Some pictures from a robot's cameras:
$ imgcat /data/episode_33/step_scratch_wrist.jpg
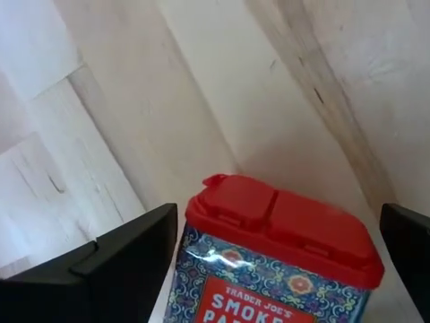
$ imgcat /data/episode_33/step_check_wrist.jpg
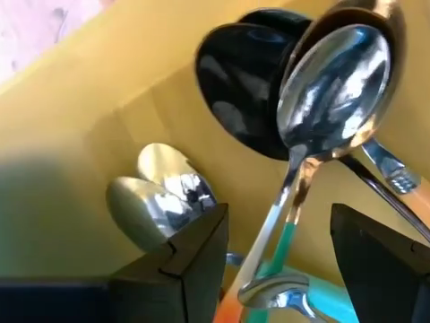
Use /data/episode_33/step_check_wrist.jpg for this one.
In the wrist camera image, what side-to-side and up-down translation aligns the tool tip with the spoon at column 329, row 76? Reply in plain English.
0.014 m to the right and 0.050 m up, then it's aligned.
